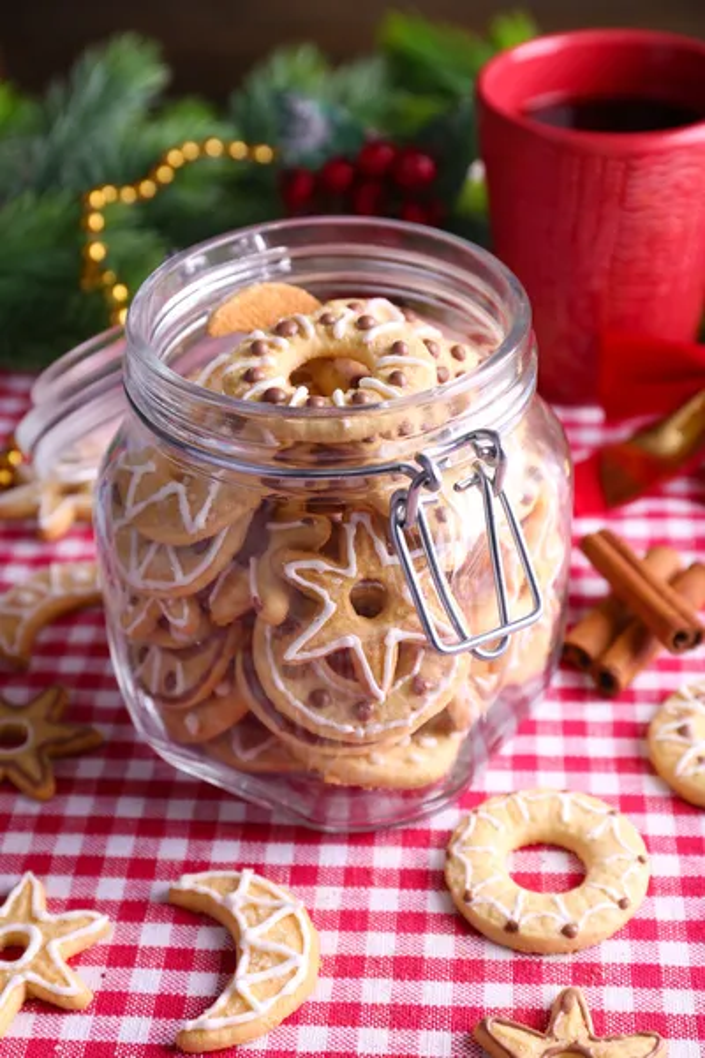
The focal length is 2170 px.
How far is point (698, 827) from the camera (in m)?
0.558
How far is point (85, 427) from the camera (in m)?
0.644
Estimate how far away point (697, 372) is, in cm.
69.4
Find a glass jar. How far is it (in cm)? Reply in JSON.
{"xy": [333, 521], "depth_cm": 52.4}
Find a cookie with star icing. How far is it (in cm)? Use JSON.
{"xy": [355, 642], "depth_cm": 52.0}
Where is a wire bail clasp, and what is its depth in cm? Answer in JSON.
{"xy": [418, 519], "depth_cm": 50.3}
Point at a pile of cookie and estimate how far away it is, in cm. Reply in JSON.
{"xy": [314, 559], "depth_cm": 52.1}
